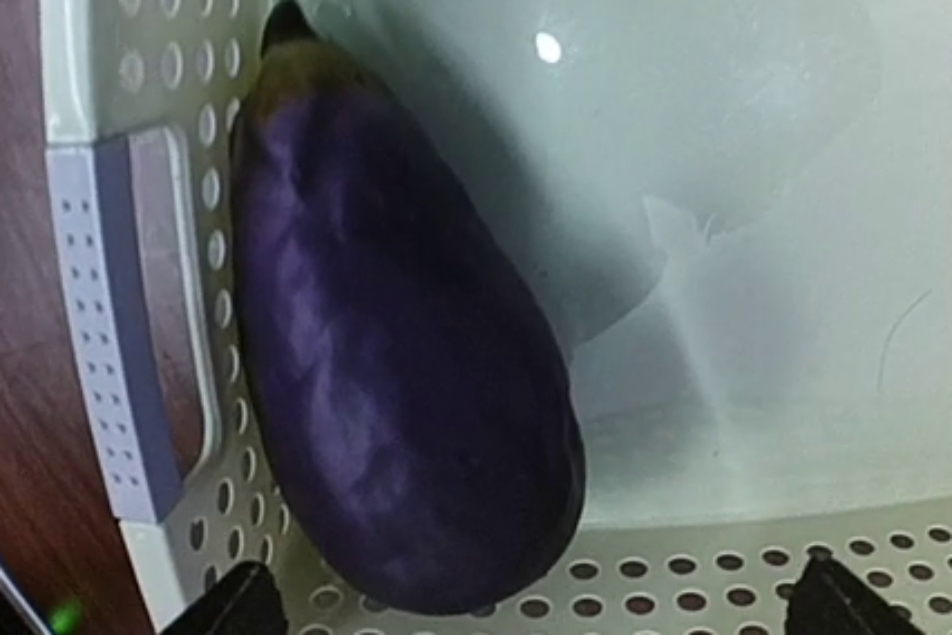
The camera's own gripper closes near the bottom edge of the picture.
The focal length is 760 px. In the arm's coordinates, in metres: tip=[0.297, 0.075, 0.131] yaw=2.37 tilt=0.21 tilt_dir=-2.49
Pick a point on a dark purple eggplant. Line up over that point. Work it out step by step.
Dark purple eggplant: at (405, 367)
Going straight down, the gripper lands at: (523, 410)
Offset right in the picture ≈ -0.022 m
Offset up in the picture ≈ 0.013 m
Picture right, in the arm's axes = (cos(yaw), sin(yaw)) = (cos(2.37), sin(2.37)) = (-0.717, 0.697)
Picture up, in the arm's axes = (-sin(yaw), cos(yaw)) = (-0.697, -0.717)
Move = offset right · picture right + offset up · picture up = -0.022 · (-0.717, 0.697) + 0.013 · (-0.697, -0.717) = (0.007, -0.025) m
Target = tip + move = (0.297, 0.075) + (0.007, -0.025) = (0.304, 0.050) m
Length of the move = √(0.007² + (-0.025)²) = 0.026 m
Already lined up (within 0.02 m)? 0.026 ≥ 0.02, so no
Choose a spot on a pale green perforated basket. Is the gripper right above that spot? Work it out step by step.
Pale green perforated basket: at (816, 61)
Going straight down, the gripper lands at: (523, 410)
Offset right in the picture ≈ 0.082 m
Offset up in the picture ≈ 0.070 m
Picture right, in the arm's axes = (cos(yaw), sin(yaw)) = (cos(2.37), sin(2.37)) = (-0.717, 0.697)
Picture up, in the arm's axes = (-sin(yaw), cos(yaw)) = (-0.697, -0.717)
Move = offset right · picture right + offset up · picture up = 0.082 · (-0.717, 0.697) + 0.070 · (-0.697, -0.717) = (-0.108, 0.007) m
Target = tip + move = (0.297, 0.075) + (-0.108, 0.007) = (0.189, 0.082) m
Length of the move = √((-0.108)² + 0.007²) = 0.108 m
Lined up (within 0.02 m)? 0.108 ≥ 0.02, so no
